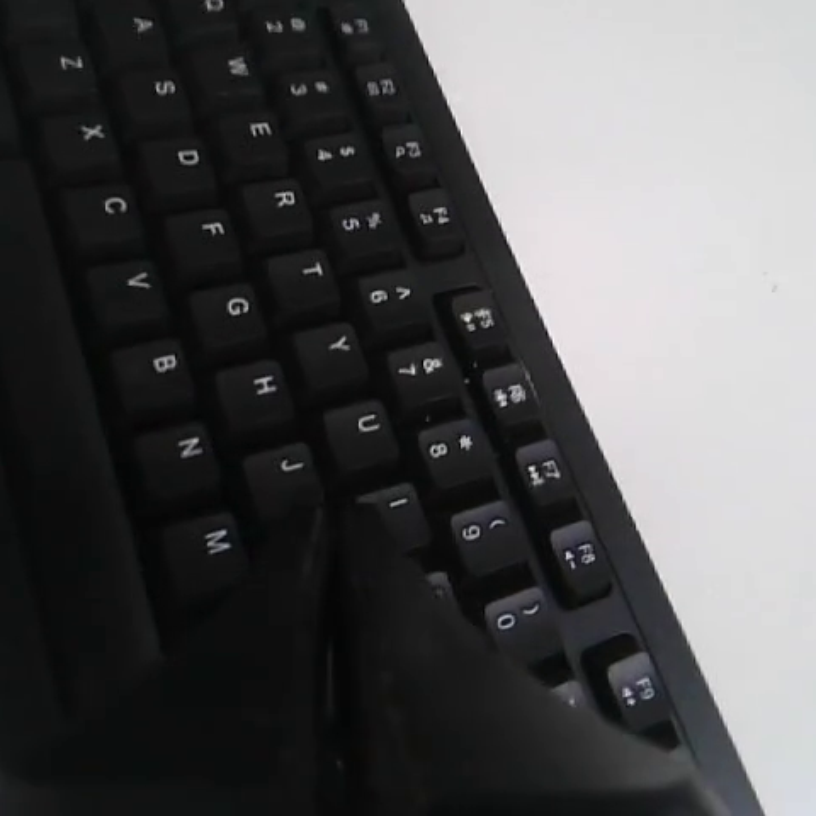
Quick one: gripper-relative move to the keyboard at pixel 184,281, all three components, in cm?
left by 3.0 centimeters; up by 2.9 centimeters; forward by 7.6 centimeters
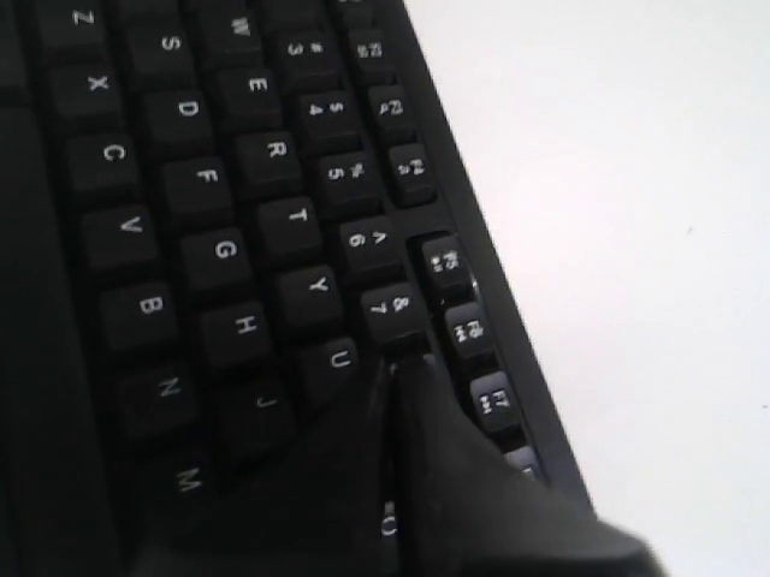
Quick one: gripper-relative move to the keyboard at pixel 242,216, all three components, in cm?
left by 3.6 centimeters; up by 3.3 centimeters; forward by 4.3 centimeters
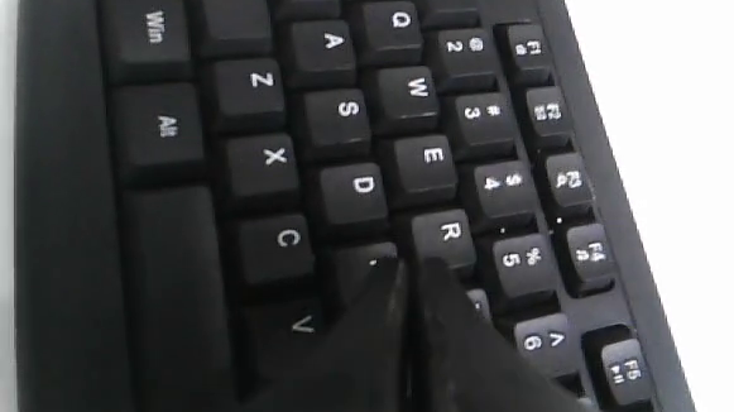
Quick one: gripper-relative move to the keyboard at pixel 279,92, all three components, in cm?
left by 3.0 centimeters; up by 3.7 centimeters; forward by 4.3 centimeters
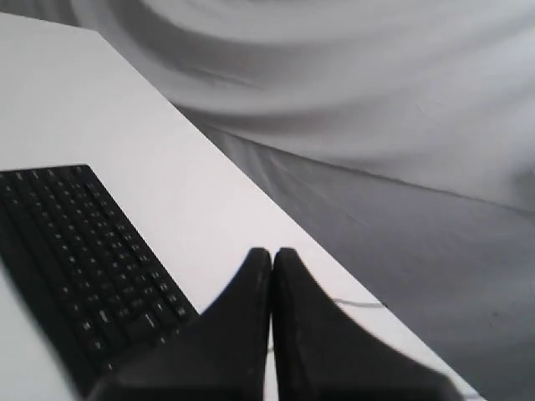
Quick one: gripper-relative move to the keyboard at pixel 104,301, all three components, in cm?
left by 16.5 centimeters; down by 19.0 centimeters; forward by 26.0 centimeters
